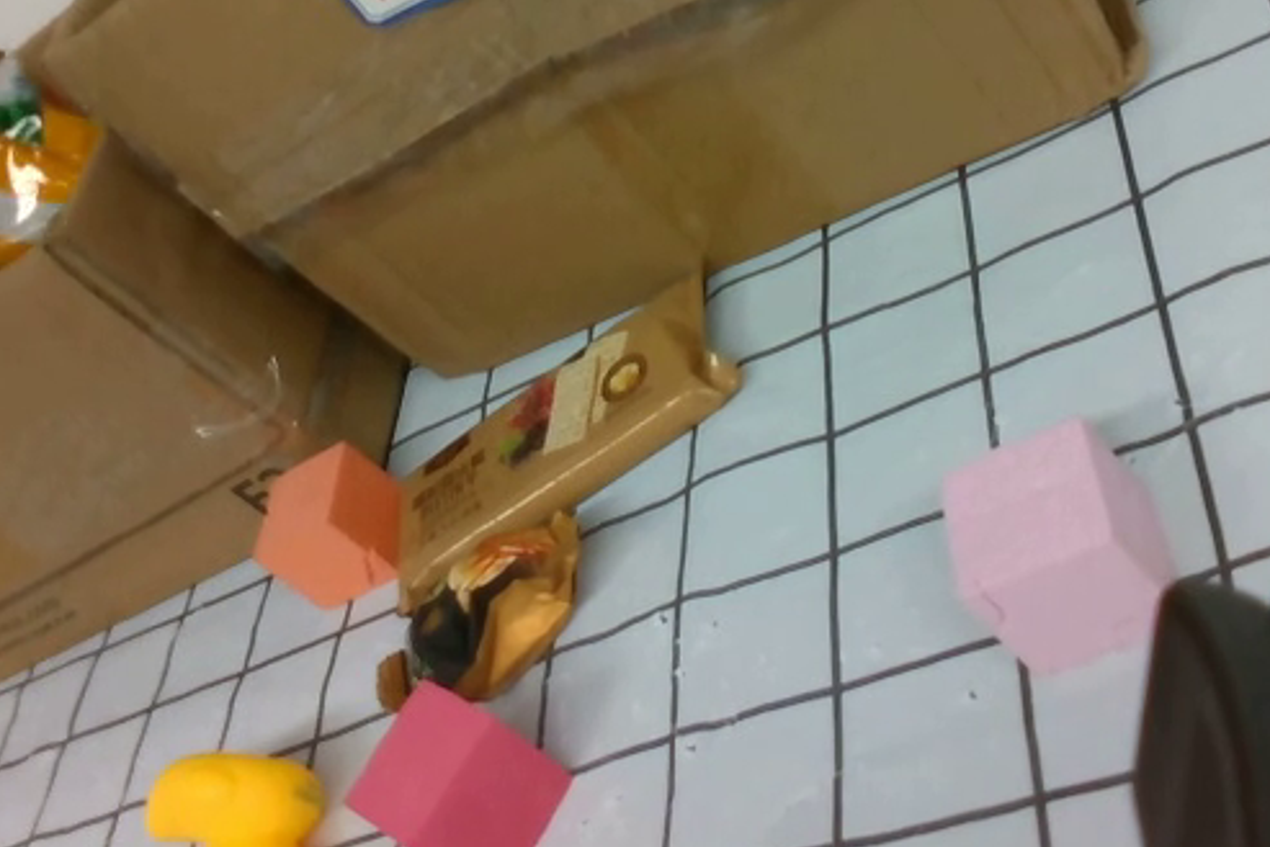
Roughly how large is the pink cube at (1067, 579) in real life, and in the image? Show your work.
Physical size ≈ 5.1 cm
Endpoints: (1021, 440), (1094, 660)
Size in pixels = √((1094 − 1021)² + (660 − 440)²) = 232 px
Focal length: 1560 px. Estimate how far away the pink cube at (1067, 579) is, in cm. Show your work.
Depth = focal length × physical size / size in pixels = 1560 × 5.1 / 232 = 34.3 cm
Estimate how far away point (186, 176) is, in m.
0.500
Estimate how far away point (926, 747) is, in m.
0.362
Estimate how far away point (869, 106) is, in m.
0.457
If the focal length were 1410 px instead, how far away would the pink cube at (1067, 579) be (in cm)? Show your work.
Depth = focal length × physical size / size in pixels = 1410 × 5.1 / 232 = 31.0 cm
